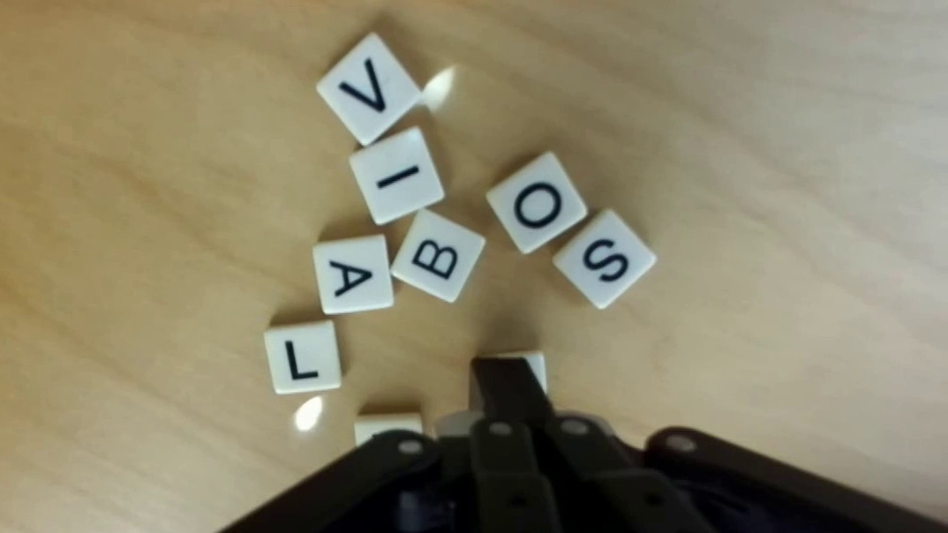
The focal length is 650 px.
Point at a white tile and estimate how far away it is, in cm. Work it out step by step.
Position in the image: (534, 199)
Edge pixels: (504, 225), (570, 182)
Size in pixels = √((570 − 504)² + (225 − 182)²) = 79 px
Physical size ≈ 1.9 cm
Distance = focal length × physical size ÷ size in pixels = 650 × 1.9 ÷ 79 = 15.6 cm
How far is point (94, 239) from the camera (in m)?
0.170
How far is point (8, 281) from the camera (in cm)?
17.4
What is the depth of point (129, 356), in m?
0.179
